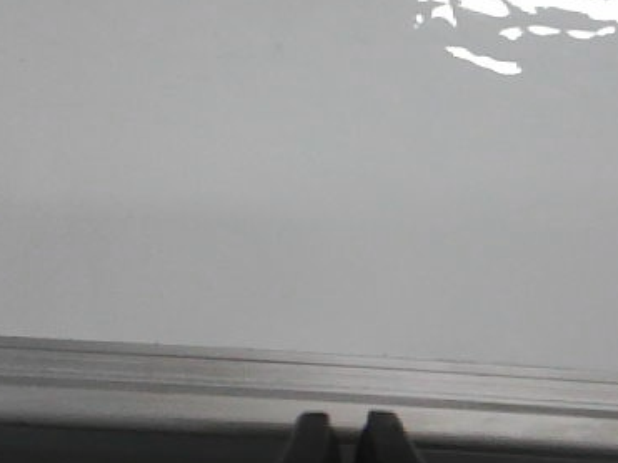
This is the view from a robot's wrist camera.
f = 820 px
Give the depth of the spot at pixel (230, 410) relative to the camera. (in cm) Leave out the unit. -> 19.3
Estimate how far the spot at pixel (230, 410) lies from the spot at pixel (355, 372) in the physical scene. (in cm) Leave out the unit. -> 3.1
Estimate how far the spot at pixel (348, 150) lies from the spot at pixel (525, 315) in the physical scene. (in cm) Leave out the unit. -> 6.0
